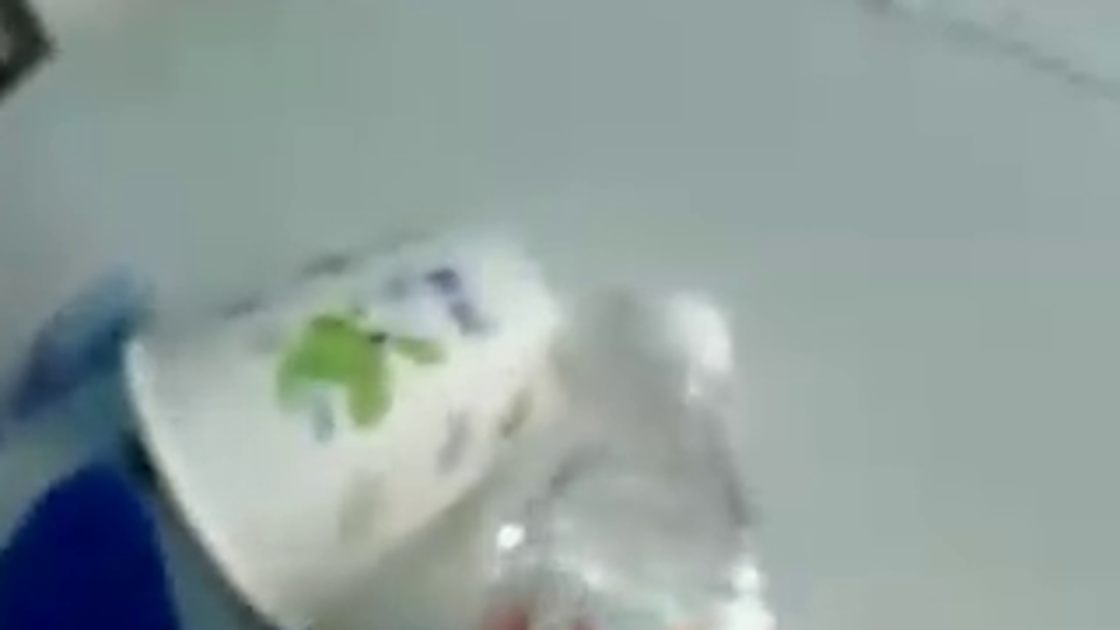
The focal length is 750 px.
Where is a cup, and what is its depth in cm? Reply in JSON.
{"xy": [309, 428], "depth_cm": 12.7}
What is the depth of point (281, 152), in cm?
26.2
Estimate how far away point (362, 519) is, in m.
0.13
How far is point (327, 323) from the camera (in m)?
0.14
